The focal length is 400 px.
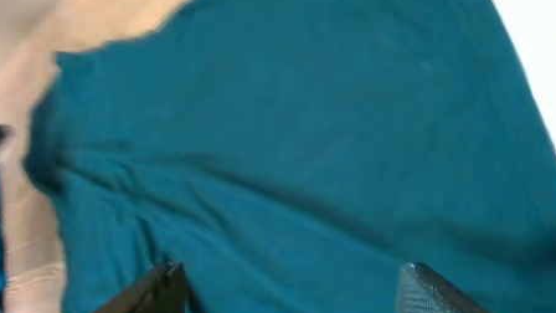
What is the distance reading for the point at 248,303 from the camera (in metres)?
0.375

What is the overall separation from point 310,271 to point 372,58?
0.577 ft

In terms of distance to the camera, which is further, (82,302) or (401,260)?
(82,302)

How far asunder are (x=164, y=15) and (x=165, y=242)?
251 mm

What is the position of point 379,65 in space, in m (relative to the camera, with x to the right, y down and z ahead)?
(0.075, -0.067, 0.292)

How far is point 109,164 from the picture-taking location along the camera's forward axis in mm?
515

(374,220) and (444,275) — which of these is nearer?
(444,275)

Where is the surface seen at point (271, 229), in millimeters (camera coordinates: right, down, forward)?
(-6, 63, 357)

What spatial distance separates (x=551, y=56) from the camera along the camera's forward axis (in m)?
0.227

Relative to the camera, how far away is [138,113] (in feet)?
1.563

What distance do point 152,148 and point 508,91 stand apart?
36.1 centimetres

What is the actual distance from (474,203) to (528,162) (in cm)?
4.0

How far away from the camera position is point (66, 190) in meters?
0.583

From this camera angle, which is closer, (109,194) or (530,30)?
(530,30)

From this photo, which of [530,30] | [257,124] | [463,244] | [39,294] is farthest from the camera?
[39,294]

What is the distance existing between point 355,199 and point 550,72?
0.152 m

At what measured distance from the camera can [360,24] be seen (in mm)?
300

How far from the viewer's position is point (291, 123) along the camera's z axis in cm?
34.2

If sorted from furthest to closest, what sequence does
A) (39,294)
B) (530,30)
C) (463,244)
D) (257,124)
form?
1. (39,294)
2. (257,124)
3. (463,244)
4. (530,30)

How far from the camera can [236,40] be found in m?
0.379

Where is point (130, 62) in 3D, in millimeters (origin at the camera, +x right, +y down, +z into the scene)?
(-178, -114, 487)

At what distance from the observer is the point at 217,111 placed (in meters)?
0.396

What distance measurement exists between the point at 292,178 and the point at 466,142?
0.142m
